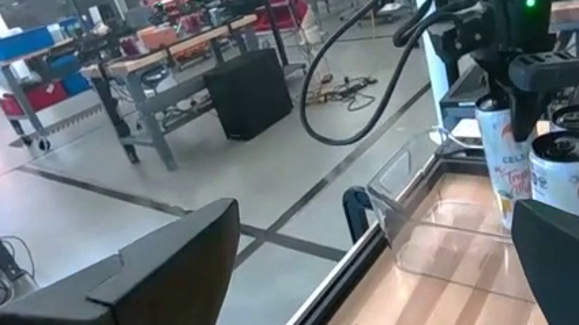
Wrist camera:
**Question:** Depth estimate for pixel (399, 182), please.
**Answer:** Depth: 55.6 cm.

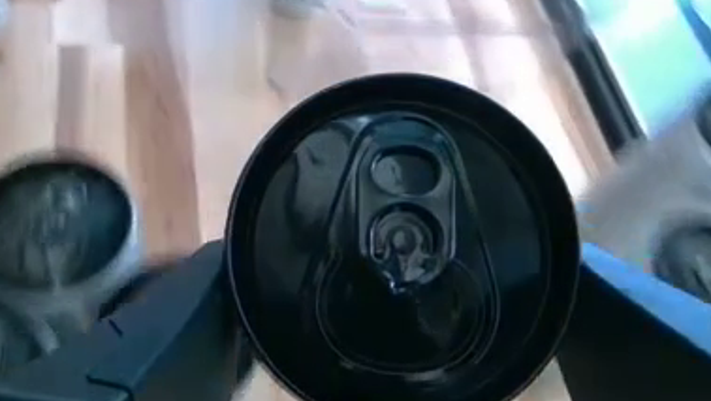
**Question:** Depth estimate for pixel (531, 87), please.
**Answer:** Depth: 49.6 cm.

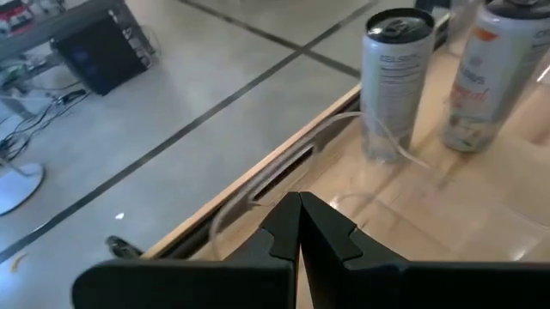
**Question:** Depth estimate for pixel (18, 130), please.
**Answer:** Depth: 232.0 cm.

